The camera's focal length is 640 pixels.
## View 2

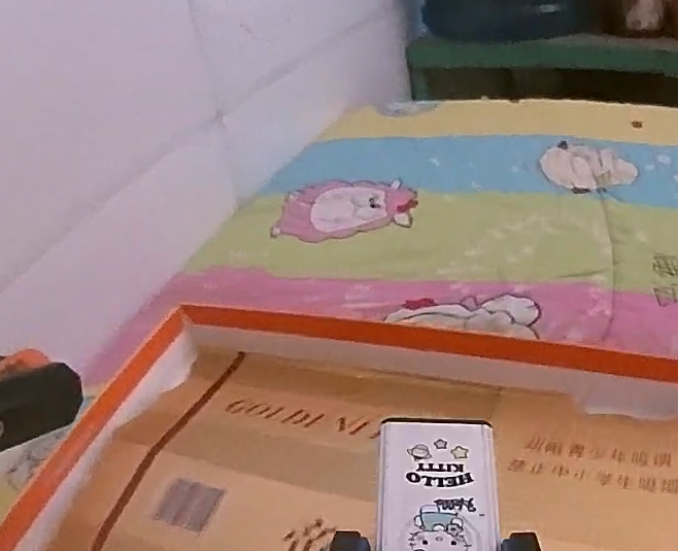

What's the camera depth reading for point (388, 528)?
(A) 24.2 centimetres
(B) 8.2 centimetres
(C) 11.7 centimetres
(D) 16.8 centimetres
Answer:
(C) 11.7 centimetres
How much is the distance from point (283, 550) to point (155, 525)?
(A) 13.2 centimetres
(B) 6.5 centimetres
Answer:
(B) 6.5 centimetres
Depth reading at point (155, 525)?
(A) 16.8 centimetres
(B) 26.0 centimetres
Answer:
(B) 26.0 centimetres
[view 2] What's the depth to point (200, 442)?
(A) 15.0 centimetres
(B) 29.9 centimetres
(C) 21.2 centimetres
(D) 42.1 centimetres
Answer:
(B) 29.9 centimetres
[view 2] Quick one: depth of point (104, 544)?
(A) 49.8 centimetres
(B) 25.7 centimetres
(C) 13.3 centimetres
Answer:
(B) 25.7 centimetres
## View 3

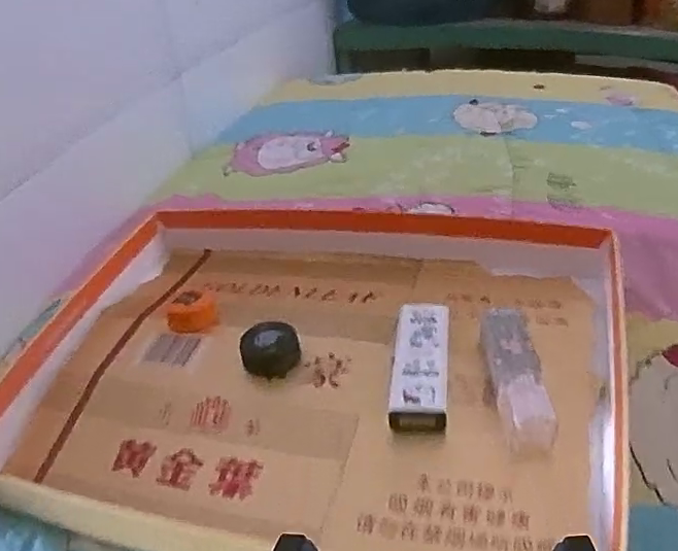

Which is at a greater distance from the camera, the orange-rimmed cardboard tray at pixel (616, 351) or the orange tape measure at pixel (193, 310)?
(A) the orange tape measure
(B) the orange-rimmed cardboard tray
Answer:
(A) the orange tape measure
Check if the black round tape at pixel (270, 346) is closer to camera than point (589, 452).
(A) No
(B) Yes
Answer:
(A) No
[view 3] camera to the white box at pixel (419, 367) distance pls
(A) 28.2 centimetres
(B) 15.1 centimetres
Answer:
(A) 28.2 centimetres
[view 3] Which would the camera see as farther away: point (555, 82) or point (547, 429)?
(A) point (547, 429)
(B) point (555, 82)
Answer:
(B) point (555, 82)
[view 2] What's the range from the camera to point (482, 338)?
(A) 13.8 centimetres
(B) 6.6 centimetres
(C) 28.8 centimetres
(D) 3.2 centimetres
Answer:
(C) 28.8 centimetres
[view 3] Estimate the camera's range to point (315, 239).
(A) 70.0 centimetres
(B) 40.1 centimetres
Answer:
(B) 40.1 centimetres
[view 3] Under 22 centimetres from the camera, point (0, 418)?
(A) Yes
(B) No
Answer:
(B) No
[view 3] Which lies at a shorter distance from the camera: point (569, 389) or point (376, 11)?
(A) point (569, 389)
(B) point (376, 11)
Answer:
(A) point (569, 389)
